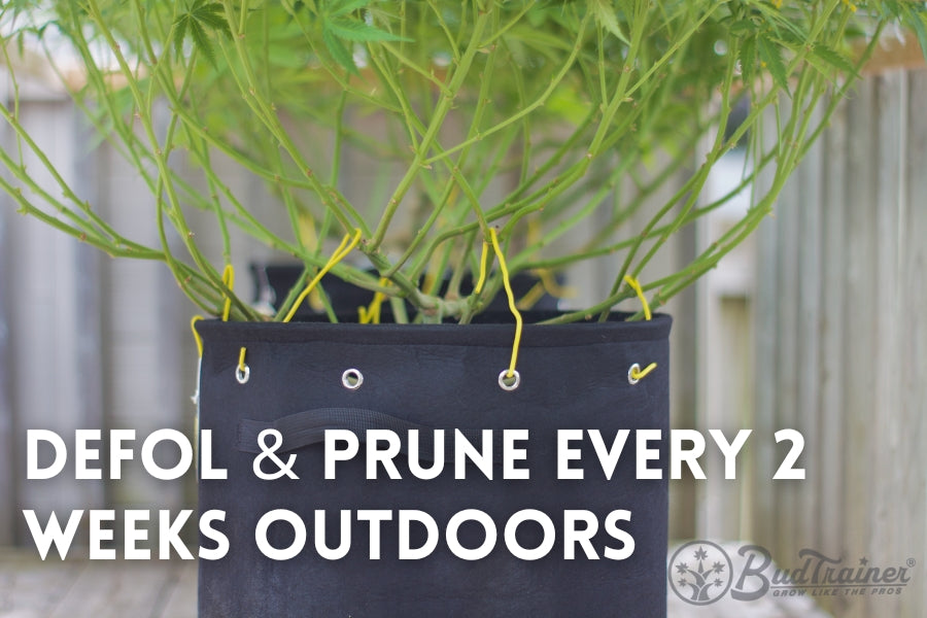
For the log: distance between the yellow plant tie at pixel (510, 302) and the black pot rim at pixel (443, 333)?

4.8 cm

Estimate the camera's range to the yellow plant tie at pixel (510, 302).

80.2 cm

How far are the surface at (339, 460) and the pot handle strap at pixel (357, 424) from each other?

3.0 cm

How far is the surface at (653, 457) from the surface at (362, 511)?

19.9 cm

